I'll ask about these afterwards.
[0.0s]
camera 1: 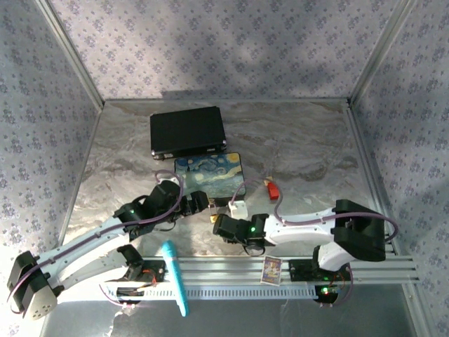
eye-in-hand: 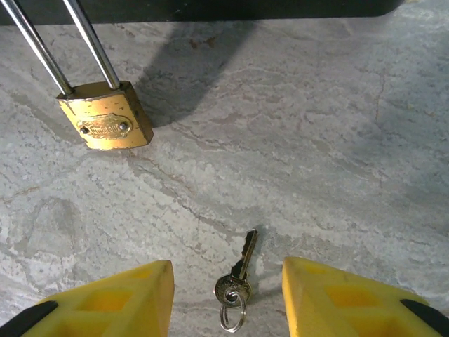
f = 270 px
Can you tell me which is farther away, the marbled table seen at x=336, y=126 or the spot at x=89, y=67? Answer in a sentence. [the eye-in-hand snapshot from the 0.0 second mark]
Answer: I'd go with the spot at x=89, y=67.
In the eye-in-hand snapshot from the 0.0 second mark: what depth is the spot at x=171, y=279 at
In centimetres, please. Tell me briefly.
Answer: 9.1 centimeters, roughly.
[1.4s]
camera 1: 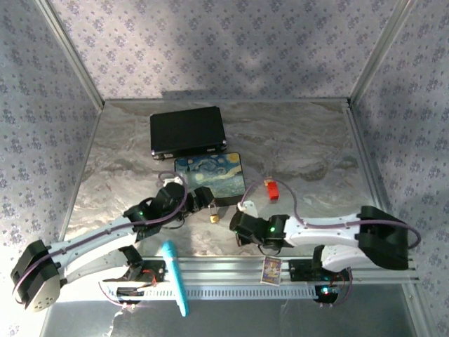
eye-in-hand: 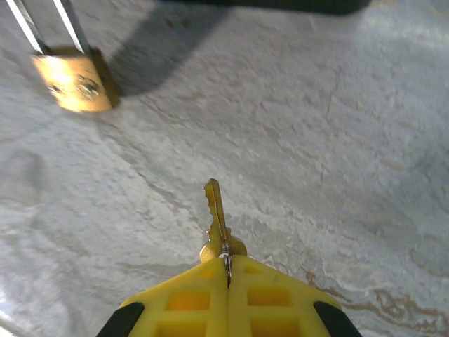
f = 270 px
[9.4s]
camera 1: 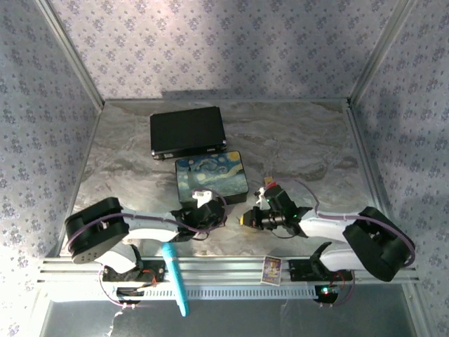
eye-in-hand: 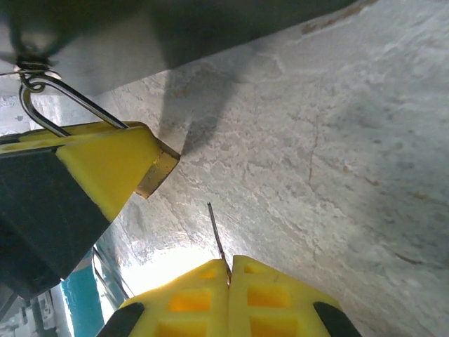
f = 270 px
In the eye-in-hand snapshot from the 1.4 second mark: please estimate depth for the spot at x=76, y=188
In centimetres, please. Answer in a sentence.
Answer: I'd say 13.5 centimeters.
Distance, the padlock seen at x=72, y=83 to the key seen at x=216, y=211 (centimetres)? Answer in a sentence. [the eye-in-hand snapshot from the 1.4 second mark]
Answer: My estimate is 8.1 centimeters.
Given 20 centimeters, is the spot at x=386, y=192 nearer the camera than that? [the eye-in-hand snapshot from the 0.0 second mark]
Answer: yep
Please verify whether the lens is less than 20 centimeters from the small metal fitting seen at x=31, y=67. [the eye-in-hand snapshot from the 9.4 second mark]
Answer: yep
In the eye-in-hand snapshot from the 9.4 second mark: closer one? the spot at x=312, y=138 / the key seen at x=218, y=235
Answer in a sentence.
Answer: The spot at x=312, y=138 is closer to the camera.
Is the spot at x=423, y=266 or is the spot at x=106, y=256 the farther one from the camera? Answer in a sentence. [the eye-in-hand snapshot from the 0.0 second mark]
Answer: The spot at x=106, y=256 lies farther out.
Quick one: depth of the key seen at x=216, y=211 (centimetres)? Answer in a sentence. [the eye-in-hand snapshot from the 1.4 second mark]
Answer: The camera is 11.9 centimeters from the key seen at x=216, y=211.
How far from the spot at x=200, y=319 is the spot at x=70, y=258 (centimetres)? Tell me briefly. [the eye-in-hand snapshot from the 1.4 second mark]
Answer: 10.4 centimeters
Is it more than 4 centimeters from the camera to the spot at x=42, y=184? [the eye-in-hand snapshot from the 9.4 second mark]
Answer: yep
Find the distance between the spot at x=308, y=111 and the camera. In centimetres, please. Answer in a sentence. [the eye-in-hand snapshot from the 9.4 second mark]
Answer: I'd estimate 8.3 centimeters.
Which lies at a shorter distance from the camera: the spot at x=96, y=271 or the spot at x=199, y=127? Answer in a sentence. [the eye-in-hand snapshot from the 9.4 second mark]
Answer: The nearer one is the spot at x=199, y=127.
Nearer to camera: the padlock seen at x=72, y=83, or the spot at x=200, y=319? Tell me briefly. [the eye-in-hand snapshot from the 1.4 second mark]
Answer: The spot at x=200, y=319, it seems.
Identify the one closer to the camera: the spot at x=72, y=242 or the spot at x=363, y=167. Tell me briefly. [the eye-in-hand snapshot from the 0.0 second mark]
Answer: Looks like the spot at x=363, y=167.
